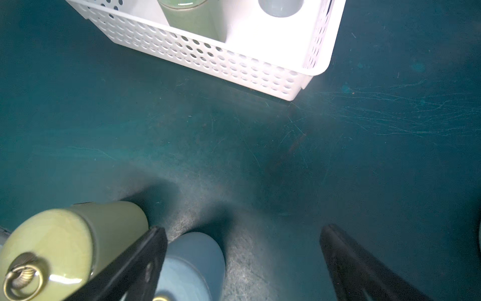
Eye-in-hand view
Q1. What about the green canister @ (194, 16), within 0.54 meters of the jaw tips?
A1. Yes.

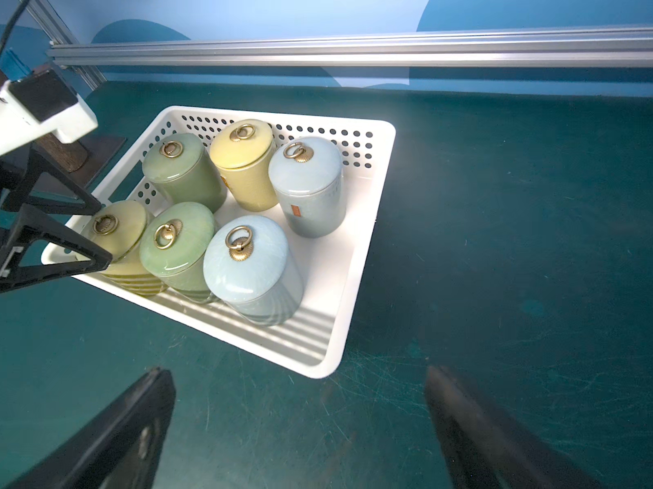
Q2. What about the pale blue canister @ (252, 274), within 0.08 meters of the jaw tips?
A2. No.

